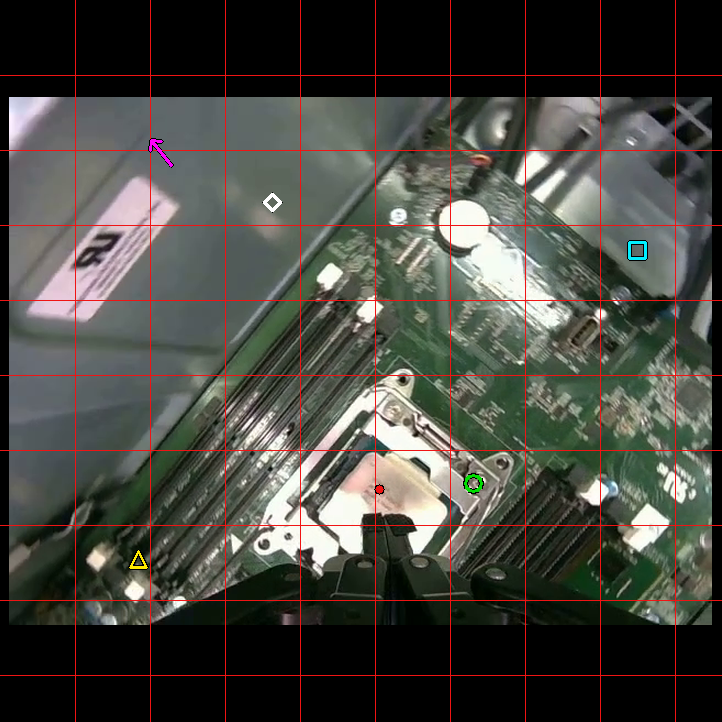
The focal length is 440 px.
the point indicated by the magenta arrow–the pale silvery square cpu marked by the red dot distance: 14.8 centimetres
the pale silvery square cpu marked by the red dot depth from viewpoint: 18.1 centimetres
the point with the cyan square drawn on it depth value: 19.8 centimetres
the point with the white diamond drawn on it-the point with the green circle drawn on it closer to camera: the point with the white diamond drawn on it
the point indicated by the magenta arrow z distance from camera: 6.8 centimetres
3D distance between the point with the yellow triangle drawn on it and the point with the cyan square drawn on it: 25.9 centimetres
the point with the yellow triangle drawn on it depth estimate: 18.1 centimetres
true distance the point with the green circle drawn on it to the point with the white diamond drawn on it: 13.2 centimetres
